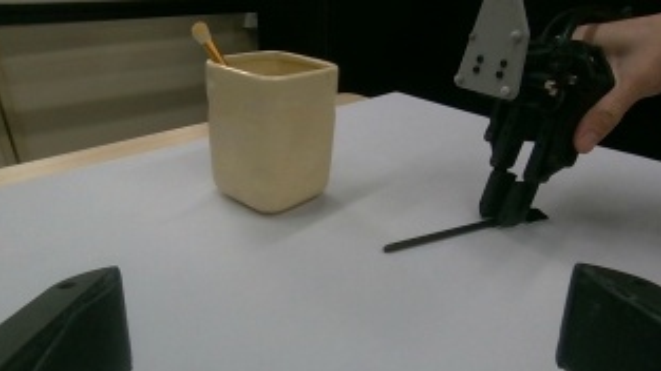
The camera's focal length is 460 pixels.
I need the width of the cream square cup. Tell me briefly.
Probably around 10 cm.
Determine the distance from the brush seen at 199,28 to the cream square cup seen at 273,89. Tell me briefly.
8 cm
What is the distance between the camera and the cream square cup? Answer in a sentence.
That's 31 cm.
